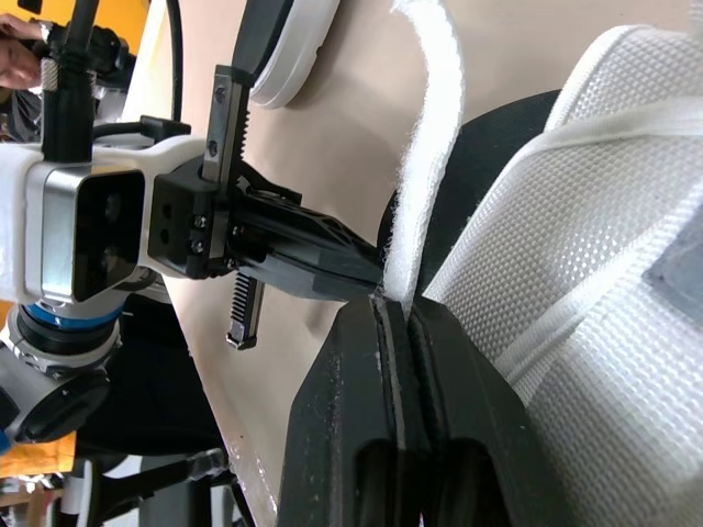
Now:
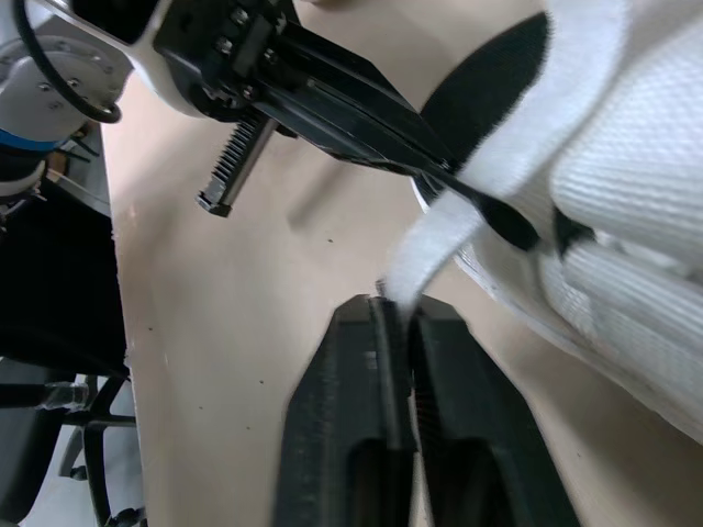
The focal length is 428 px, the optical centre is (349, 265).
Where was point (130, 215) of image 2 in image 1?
[196, 334]
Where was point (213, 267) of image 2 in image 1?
[269, 374]
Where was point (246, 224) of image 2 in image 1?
[282, 331]
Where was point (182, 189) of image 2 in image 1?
[227, 305]
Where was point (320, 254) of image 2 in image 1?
hidden
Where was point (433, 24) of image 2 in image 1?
[372, 118]
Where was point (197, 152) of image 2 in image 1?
hidden
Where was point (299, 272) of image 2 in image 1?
hidden
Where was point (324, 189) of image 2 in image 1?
hidden
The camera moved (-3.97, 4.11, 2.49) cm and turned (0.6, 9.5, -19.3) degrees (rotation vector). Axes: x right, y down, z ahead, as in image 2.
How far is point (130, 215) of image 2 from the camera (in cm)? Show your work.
In image 1: (196, 334)
Lens distortion: small
Without the rotation = (196, 334) rotated by (-0.6, -9.5, 19.3) degrees = (94, 273)
Parallax in y = 273 − 215 = 58 px
Pixels from centre = 273 − 265 = 8 px
Depth = (focal length × move down − pixels from centre × move ahead) ÷ parallax = (428 × 4.11 − 8 × 2.49) ÷ 58 = (1759.08 − 19.92) ÷ 58 = 1739.16 ÷ 58 = 30.0 cm
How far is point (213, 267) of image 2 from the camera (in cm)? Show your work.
In image 1: (269, 374)
Lens distortion: small
Without the rotation = (269, 374) rotated by (-0.6, -9.5, 19.3) degrees = (159, 338)
Parallax in y = 338 − 267 = 71 px
Pixels from centre = 338 − 265 = 73 px
Depth = (focal length × move down − pixels from centre × move ahead) ÷ parallax = (428 × 4.11 − 73 × 2.49) ÷ 71 = (1759.08 − 181.77) ÷ 71 = 1577.31 ÷ 71 = 22.2 cm
